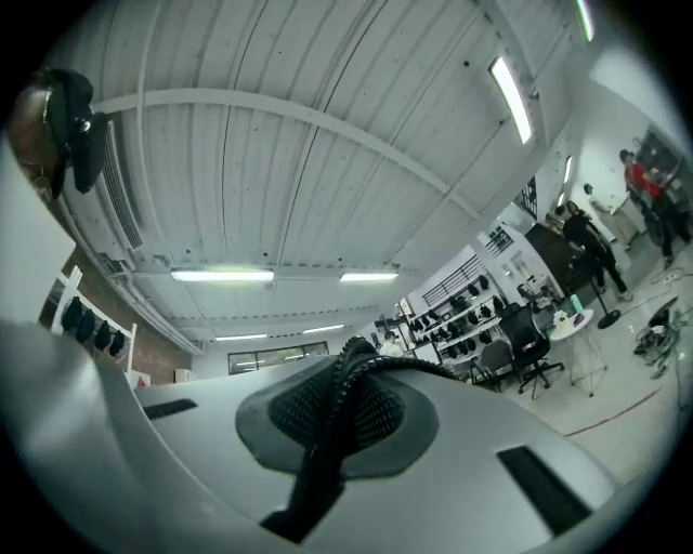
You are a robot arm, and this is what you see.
How much distance separates the camera from pixel [448, 210]? Give it in feet. Number only.
8.0

How much distance separates the camera from pixel [248, 364]? Give it in feet. Number only.
14.2

How much distance separates the camera from pixel [318, 334]? Give it in feet. Number only.
17.2

How much distance separates the camera from pixel [439, 237]? Give it in feet. Number only.
10.0

How much distance separates the camera from pixel [471, 319]? Give it in feet. Number only.
8.1

How much distance separates the camera from pixel [458, 365]? Give it in feet. Number only.
8.1

For this image, determine the depth of pixel [350, 123]. Give it in feet. Number only.
3.8

If you stretched a string from pixel [439, 237] straight to pixel [448, 210], how long would it be? Give it in feet. Number only.
2.3

